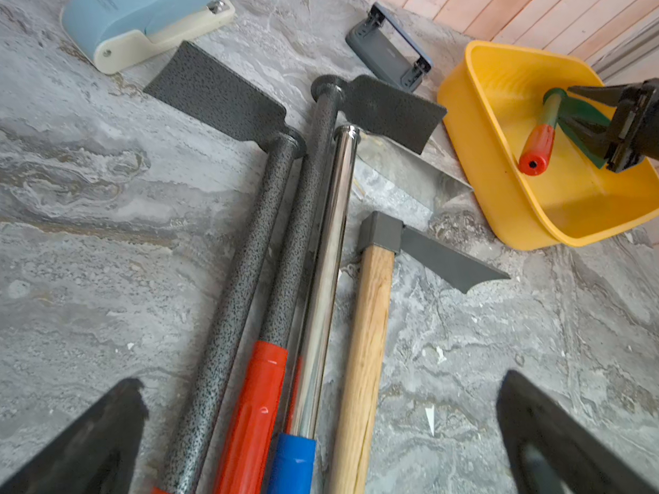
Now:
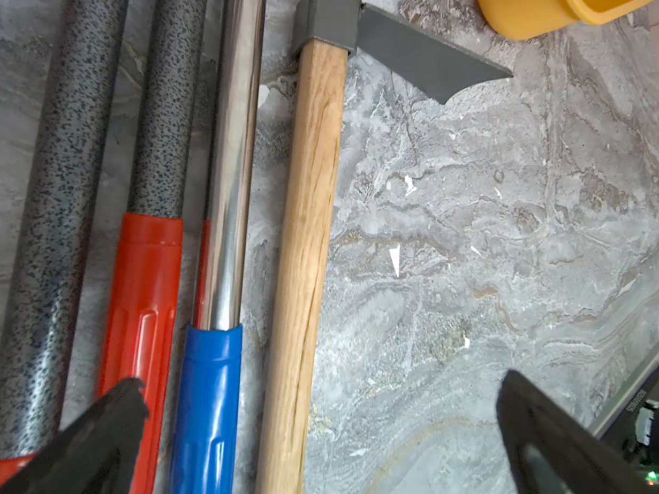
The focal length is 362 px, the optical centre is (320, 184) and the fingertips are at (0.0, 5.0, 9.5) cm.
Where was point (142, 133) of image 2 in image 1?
[273, 292]
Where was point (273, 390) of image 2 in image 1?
out of view
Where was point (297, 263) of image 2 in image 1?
[356, 397]
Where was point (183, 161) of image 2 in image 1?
[292, 313]
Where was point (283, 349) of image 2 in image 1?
[342, 470]
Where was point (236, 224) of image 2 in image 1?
[319, 360]
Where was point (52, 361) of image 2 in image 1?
[207, 430]
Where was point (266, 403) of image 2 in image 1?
out of view
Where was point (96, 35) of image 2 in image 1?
[262, 237]
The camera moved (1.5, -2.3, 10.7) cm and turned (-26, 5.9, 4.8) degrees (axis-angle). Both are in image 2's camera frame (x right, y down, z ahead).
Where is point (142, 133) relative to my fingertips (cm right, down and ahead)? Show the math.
In image 1: (273, 292)
Lens distortion: small
Corrected for the turn = (273, 292) rotated by (26, -5.9, -4.8) degrees = (238, 130)
Shift in x = 238 - 142 = 96 px
Pixels from centre = 238 - 320 = -82 px
Depth = (focal length * move right - pixels from centre * move ahead) / shift = (362 * 1.5 - (-82) * 10.7) / 96 = (543 - (-877.4)) / 96 = 1420.4 / 96 = 14.8 cm
Right of the camera = (x - centre x) * depth / focal length = (142 - 320) * 14.8 / 362 = -7.3 cm
Down from the camera = (y - centre y) * depth / focal length = (133 - 184) * 14.8 / 362 = -2.1 cm
Offset = (right, down, depth) - fingertips = (-7.3, -2.1, 14.8) - (0.0, 5.0, 9.5) = (-7.3, -7.1, 5.3) cm
Between the fingers? no
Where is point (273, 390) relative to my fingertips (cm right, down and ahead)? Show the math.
In image 1: out of view, so can't triangulate
Depth ≈ 17.7 cm
Right of the camera ≈ -2.3 cm
Down from the camera ≈ 9.5 cm
Offset = (right, down, depth) - fingertips = (-2.3, 9.5, 17.7) - (0.0, 5.0, 9.5) = (-2.3, 4.5, 8.2) cm
Between the fingers? no
